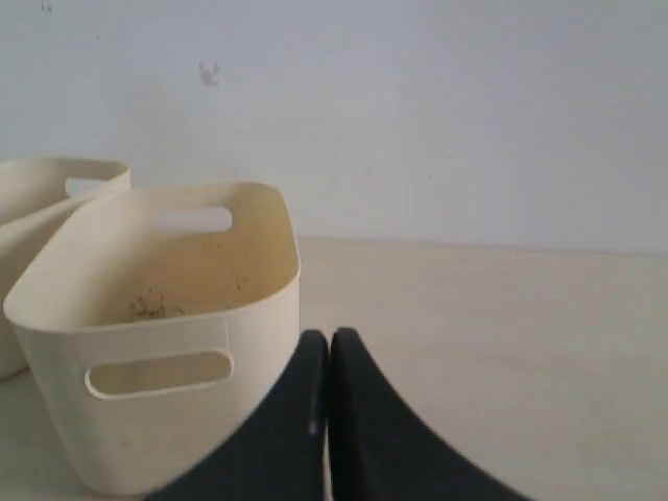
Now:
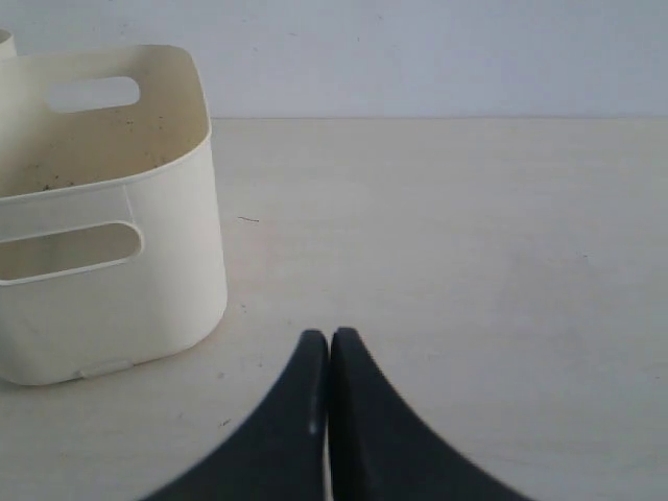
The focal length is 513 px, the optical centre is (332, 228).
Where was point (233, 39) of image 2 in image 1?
[312, 168]
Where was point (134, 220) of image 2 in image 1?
[228, 348]
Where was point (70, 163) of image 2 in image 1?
[165, 279]
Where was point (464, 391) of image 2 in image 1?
out of view
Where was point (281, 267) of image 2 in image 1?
hidden
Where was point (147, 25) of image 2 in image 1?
[239, 154]
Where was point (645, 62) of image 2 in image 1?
out of view
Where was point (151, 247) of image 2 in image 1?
[238, 373]
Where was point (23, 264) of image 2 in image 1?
[111, 371]
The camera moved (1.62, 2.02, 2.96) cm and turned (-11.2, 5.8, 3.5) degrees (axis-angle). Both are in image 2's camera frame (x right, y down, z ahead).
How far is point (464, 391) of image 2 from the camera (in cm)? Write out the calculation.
Same point in image 1: out of view, so can't triangulate
Depth by eye ≈ 31.5 cm
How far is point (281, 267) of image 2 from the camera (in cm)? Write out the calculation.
Same point in image 1: hidden, so can't triangulate
Depth by eye ≈ 41.7 cm
